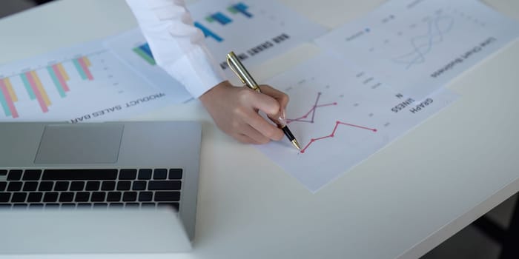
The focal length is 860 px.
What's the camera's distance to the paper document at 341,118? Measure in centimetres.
around 108.6 cm

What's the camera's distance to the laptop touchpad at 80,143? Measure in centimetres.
around 104.2 cm

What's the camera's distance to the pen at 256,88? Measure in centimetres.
around 106.9 cm

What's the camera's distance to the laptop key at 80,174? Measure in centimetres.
around 99.3 cm

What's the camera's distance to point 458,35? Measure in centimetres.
around 121.6 cm

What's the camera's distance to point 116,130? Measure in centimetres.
around 106.8 cm

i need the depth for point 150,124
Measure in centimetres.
around 108.2 cm

